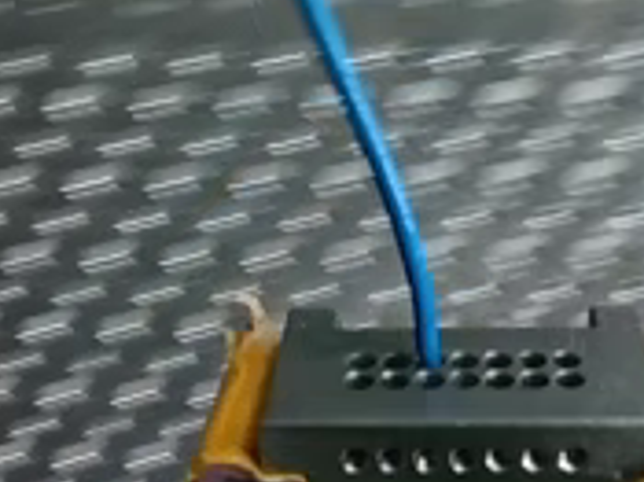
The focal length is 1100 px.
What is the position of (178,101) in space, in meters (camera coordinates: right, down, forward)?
(-0.033, -0.033, 0.262)

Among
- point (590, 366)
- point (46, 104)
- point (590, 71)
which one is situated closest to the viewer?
point (590, 366)

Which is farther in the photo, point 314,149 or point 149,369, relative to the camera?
point 149,369

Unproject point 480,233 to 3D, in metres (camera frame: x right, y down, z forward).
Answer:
(0.038, -0.002, 0.265)

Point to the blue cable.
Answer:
(307, 1)

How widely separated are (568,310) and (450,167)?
0.158ft

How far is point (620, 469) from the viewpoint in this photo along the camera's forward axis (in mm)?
109

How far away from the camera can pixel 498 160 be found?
0.843ft

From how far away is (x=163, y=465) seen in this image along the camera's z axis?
307 mm

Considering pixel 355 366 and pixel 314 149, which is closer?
pixel 355 366

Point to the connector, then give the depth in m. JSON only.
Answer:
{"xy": [465, 388], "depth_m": 0.115}

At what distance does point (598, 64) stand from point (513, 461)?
0.153 meters

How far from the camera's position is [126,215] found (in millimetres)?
277

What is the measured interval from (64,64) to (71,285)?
0.188ft

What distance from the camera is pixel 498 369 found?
11.7 cm

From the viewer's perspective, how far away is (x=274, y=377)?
0.120 m

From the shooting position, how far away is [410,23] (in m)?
0.246

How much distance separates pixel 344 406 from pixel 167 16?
0.523 feet

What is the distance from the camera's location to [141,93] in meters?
0.262
